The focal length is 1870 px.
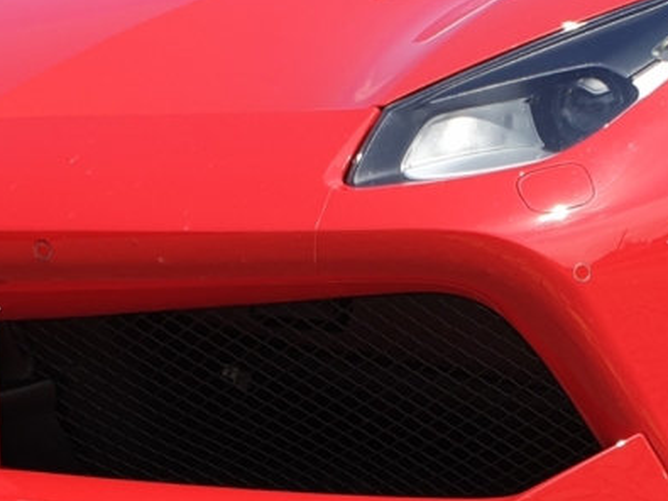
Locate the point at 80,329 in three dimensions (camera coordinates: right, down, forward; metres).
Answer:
(-0.28, 0.09, 2.10)

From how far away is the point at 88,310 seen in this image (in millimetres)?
2030

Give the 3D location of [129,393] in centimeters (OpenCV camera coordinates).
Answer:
(-23, 16, 211)

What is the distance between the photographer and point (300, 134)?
6.57 feet

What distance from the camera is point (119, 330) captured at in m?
2.09

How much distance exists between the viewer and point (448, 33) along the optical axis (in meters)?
2.14

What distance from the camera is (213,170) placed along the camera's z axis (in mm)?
1984

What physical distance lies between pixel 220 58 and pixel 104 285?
35cm

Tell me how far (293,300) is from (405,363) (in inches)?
6.1

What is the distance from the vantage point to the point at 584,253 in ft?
6.18

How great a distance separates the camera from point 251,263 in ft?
6.31

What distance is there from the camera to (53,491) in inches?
81.1

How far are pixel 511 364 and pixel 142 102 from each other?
0.51m

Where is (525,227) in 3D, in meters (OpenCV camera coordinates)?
(0.19, -0.02, 1.87)

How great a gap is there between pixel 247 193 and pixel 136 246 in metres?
0.13

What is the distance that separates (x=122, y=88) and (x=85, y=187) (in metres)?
0.19

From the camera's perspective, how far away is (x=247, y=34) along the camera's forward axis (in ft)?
7.36

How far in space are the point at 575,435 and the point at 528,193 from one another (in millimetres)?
292
